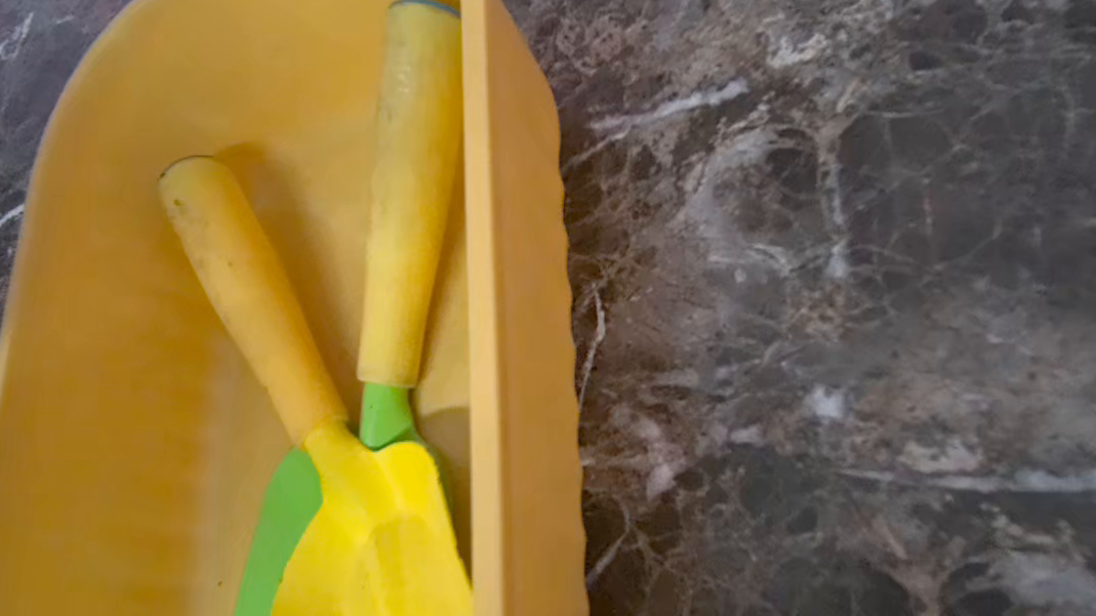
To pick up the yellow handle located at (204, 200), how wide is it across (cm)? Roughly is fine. 2 cm wide.
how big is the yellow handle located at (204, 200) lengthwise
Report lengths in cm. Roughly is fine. 9 cm.
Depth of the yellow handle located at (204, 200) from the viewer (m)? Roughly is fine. The depth is 0.22 m.
